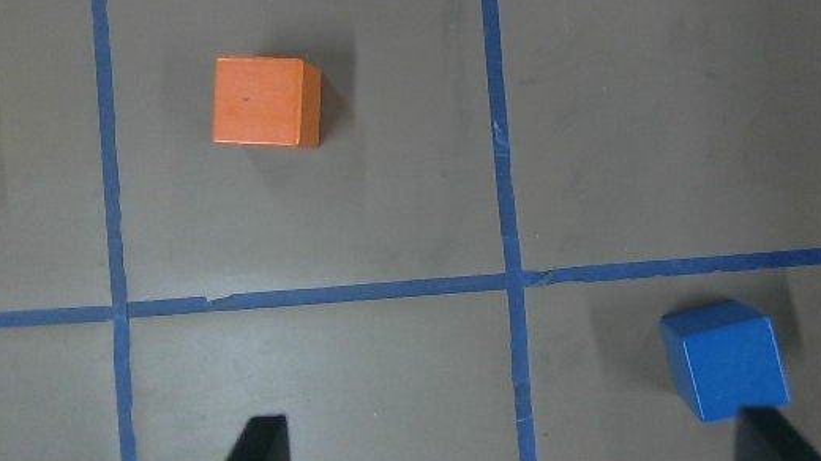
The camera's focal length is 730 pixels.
Prompt: As the wrist camera sees it, which direction, left or right, brings the gripper toward contact with the blue block seen at (722, 344)?
A. right B. left
Response: A.

Prompt: Counting everything to the gripper's left as seen by the camera, is the blue block seen at (722, 344) one of the things counted?
A. yes B. no
Response: B.

